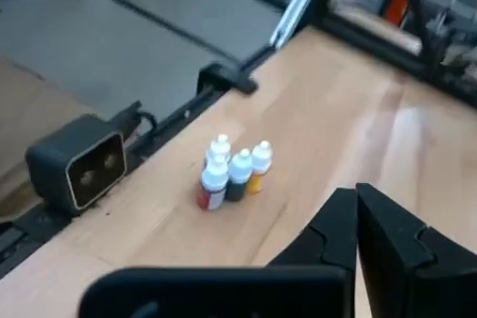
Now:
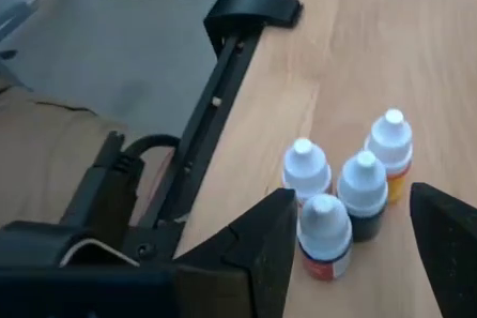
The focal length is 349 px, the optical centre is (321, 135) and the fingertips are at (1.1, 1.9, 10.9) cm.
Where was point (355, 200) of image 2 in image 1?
[234, 171]
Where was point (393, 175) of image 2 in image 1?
[256, 173]
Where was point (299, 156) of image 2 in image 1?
[218, 142]
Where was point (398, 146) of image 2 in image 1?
[263, 158]
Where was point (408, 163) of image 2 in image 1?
[265, 170]
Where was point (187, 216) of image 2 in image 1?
[147, 158]
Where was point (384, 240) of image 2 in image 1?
[241, 205]
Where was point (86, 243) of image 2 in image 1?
[117, 133]
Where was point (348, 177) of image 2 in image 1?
[234, 160]
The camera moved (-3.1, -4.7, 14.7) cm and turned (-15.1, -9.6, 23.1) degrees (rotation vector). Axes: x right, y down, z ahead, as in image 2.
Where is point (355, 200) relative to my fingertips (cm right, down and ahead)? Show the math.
Same point in image 1: (234, 171)
Lens distortion: small
Without the rotation = (234, 171) rotated by (15.1, 9.6, -23.1) degrees = (295, 100)
Parallax in y = 100 - 200 = -100 px
Pixels from centre = 100 - 135 = -35 px
Depth = (focal length * move down - pixels from centre * move ahead) / parallax = (349 * (-4.7) - (-35) * 14.7) / (-100) = (-1640.3 - (-514.5)) / (-100) = -1125.8 / (-100) = 11.3 cm
Right of the camera = (x - centre x) * depth / focal length = (355 - 321) * 11.3 / 349 = 1.1 cm
Down from the camera = (y - centre y) * depth / focal length = (200 - 135) * 11.3 / 349 = 2.1 cm
Offset = (right, down, depth) - fingertips = (1.1, 2.1, 11.3) - (1.1, 1.9, 10.9) = (0.0, 0.2, 0.4) cm
Is that point where the fingertips would close? yes
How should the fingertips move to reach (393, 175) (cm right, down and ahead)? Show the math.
Same point in image 1: (256, 173)
Lens distortion: small
Without the rotation = (256, 173) rotated by (15.1, 9.6, -23.1) degrees = (315, 93)
Parallax in y = 93 - 175 = -82 px
Pixels from centre = 93 - 135 = -42 px
Depth = (focal length * move down - pixels from centre * move ahead) / parallax = (349 * (-4.7) - (-42) * 14.7) / (-82) = (-1640.3 - (-617.4)) / (-82) = -1022.9 / (-82) = 12.5 cm
Right of the camera = (x - centre x) * depth / focal length = (393 - 321) * 12.5 / 349 = 2.6 cm
Down from the camera = (y - centre y) * depth / focal length = (175 - 135) * 12.5 / 349 = 1.4 cm
Offset = (right, down, depth) - fingertips = (2.6, 1.4, 12.5) - (1.1, 1.9, 10.9) = (1.5, -0.5, 1.6) cm
Is that point where the fingertips would close? no
